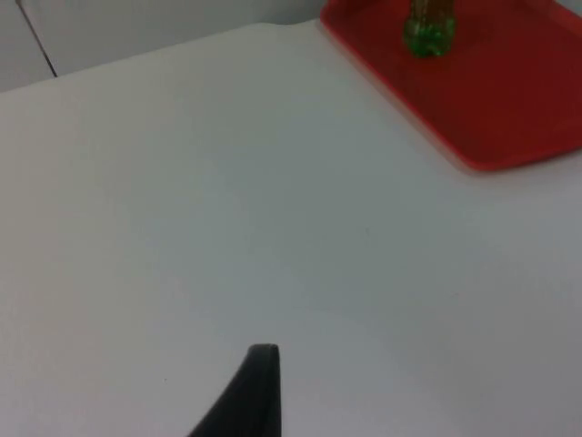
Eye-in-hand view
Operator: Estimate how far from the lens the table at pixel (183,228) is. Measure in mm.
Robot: ~521 millimetres.
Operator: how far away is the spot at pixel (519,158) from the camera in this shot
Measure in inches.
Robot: ~20.3 inches.
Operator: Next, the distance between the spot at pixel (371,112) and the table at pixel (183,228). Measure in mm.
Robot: ~241 millimetres.
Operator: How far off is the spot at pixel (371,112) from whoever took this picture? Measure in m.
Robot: ~0.605 metres.
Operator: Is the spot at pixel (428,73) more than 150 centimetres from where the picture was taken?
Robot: Nope.
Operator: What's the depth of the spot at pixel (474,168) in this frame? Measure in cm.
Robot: ~53.5 centimetres.
